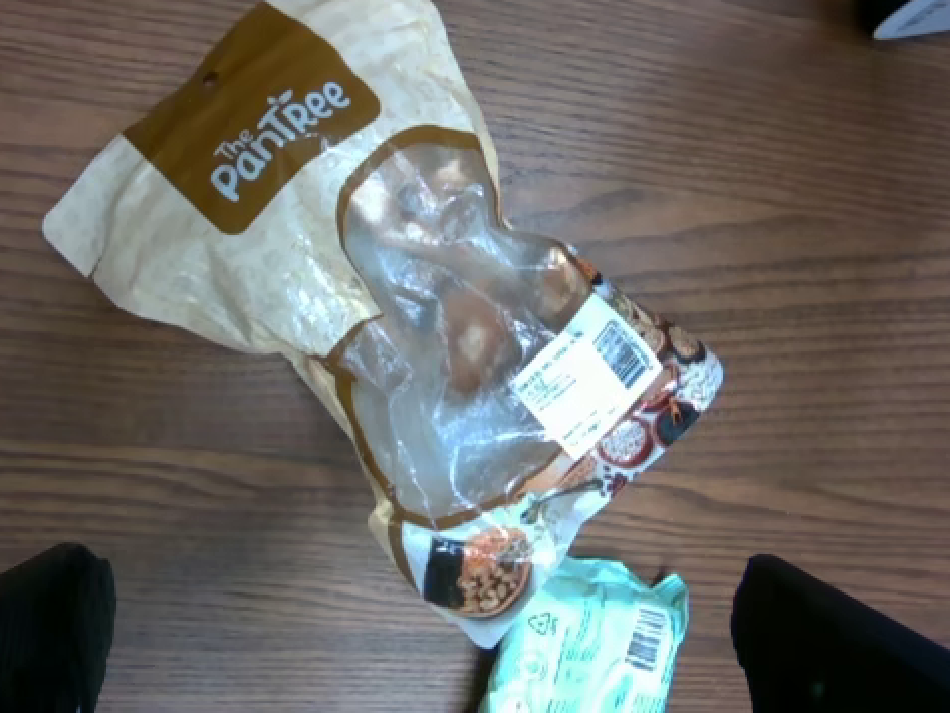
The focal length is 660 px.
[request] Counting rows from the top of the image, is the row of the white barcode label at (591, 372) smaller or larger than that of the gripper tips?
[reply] Smaller
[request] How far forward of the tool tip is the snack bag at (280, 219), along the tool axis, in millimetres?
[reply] 125 millimetres
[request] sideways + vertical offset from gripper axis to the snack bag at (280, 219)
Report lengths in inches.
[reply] Left: 1.6 inches / up: 0.8 inches
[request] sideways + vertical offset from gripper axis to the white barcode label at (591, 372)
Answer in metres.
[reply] Right: 0.062 metres / down: 0.036 metres
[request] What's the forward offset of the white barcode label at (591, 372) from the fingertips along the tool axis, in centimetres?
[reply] 13.5 centimetres
